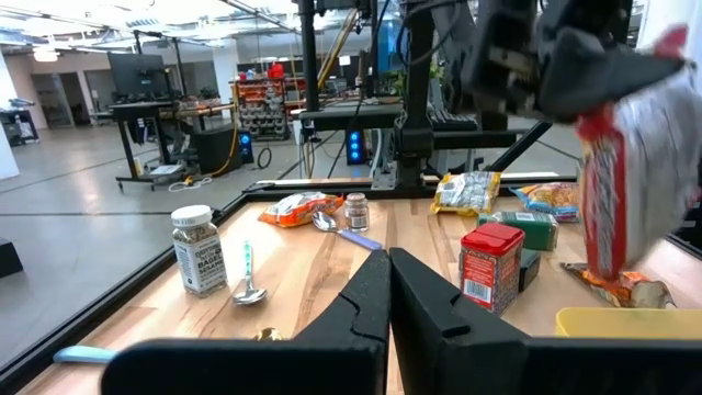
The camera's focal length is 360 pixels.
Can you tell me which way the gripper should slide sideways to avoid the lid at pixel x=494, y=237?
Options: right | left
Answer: left
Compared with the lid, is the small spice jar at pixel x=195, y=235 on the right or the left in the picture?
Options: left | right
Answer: left
